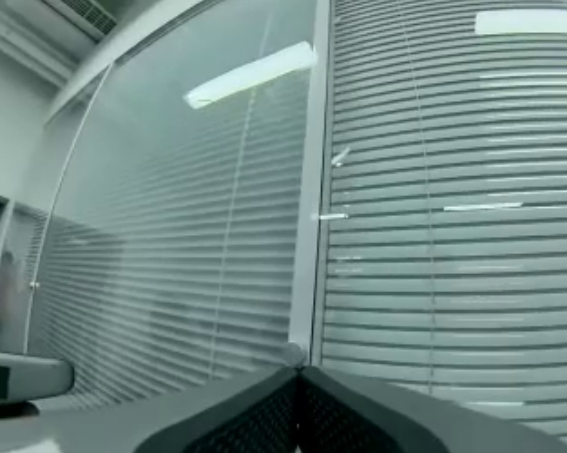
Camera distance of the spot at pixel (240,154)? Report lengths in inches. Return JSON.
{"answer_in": 21.2}
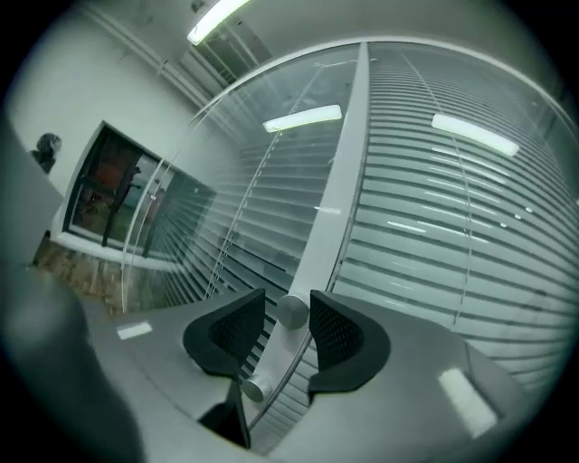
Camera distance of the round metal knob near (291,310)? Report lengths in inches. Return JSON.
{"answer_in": 4.4}
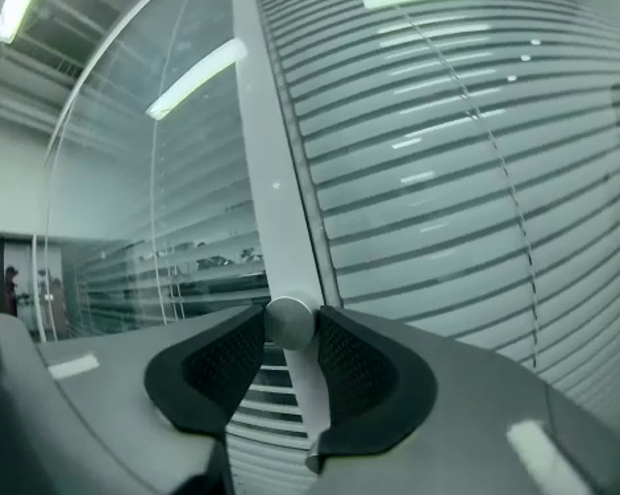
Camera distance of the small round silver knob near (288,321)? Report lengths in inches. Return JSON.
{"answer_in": 4.7}
